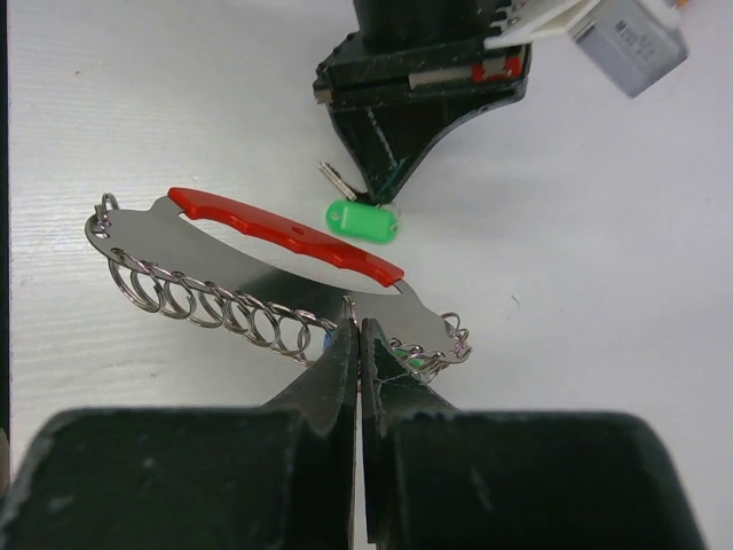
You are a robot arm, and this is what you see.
What's the spatial distance between the spot at x=400, y=204 and the spot at x=54, y=270 (m)? Digits only.
0.206
Report the depth value at the spot at x=400, y=204. (Unit: m) Digits only.
0.306
How far is it from the spot at x=305, y=257 over to the spot at x=696, y=93 (m)? Digits only.
0.430
Can you tell how much farther the camera is from the spot at x=696, y=93 than from the spot at x=393, y=193 (m)? Digits only.
0.155
Please compute the straight-line distance between the spot at x=243, y=476 and the spot at x=393, y=193. (Unit: m) Digits only.
0.260
Distance from camera: which is greater, the spot at x=324, y=364 or the spot at x=54, y=270?
spot at x=54, y=270
